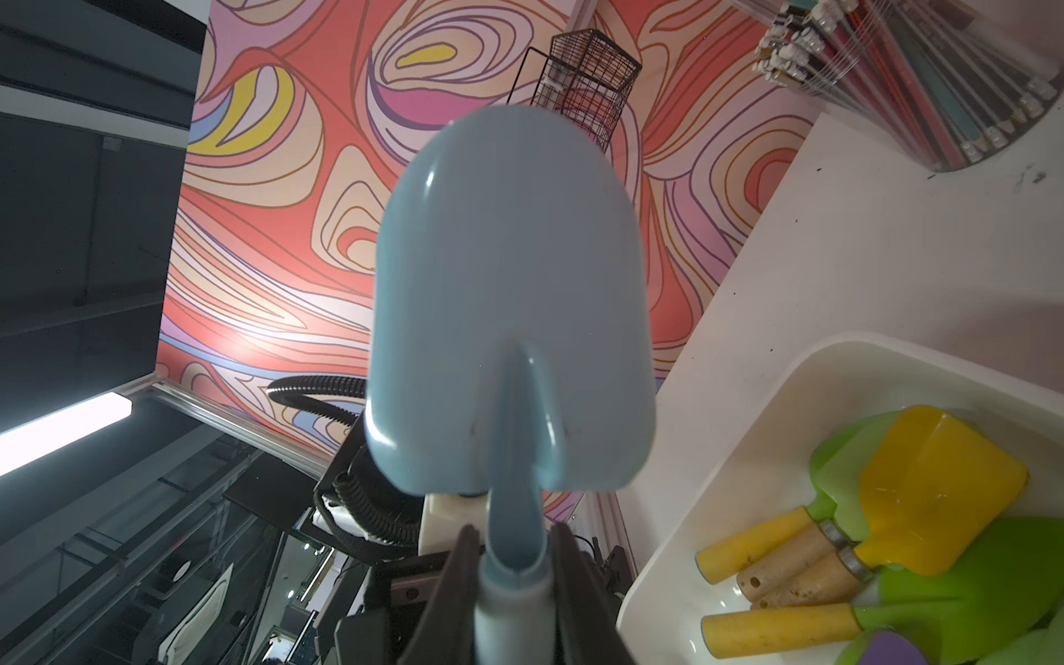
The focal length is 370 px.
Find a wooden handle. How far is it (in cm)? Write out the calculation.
Position in the image: (766, 631)
Edge pixels: (704, 638), (856, 622)
Apparent size = √((856 − 704)² + (638 − 622)²) = 153 px
True size ≈ 10.2 cm
Depth = focal length × true size ÷ apparent size = 370 × 10.2 ÷ 153 = 24.7 cm
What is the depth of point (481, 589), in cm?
7.8
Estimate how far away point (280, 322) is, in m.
0.733
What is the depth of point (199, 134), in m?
0.654
